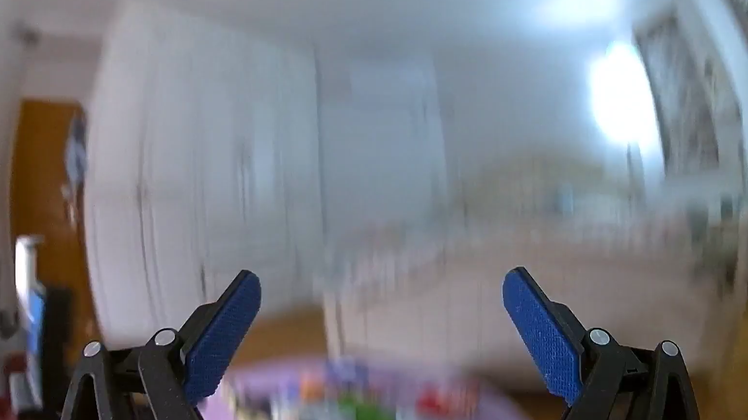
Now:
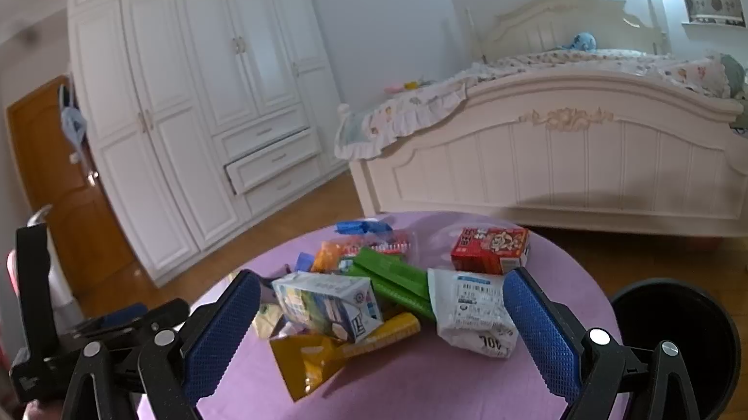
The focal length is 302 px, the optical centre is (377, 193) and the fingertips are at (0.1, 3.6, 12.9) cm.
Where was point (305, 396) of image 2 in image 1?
out of view
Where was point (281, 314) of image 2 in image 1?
out of view
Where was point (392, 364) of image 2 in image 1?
out of view
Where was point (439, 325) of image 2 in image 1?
out of view
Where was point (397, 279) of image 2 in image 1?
[374, 412]
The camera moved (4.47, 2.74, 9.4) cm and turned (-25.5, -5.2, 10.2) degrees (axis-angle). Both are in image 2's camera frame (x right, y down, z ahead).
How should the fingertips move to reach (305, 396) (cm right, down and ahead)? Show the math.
Match in image 1: out of view, so can't triangulate
Estimated depth: about 22.6 cm
Right of the camera: about -6.6 cm
Down from the camera: about 18.8 cm
Offset = (right, down, depth) - fingertips = (-6.6, 18.8, 22.6) - (0.1, 3.6, 12.9) = (-6.7, 15.2, 9.7) cm
Would the fingertips close on that exact spot? no
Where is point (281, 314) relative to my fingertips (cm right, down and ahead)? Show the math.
Match in image 1: out of view, so can't triangulate
Estimated depth: about 33.0 cm
Right of the camera: about -11.6 cm
Down from the camera: about 14.6 cm
Offset = (right, down, depth) - fingertips = (-11.6, 14.6, 33.0) - (0.1, 3.6, 12.9) = (-11.7, 11.0, 20.1) cm
Would the fingertips close on that exact spot? no
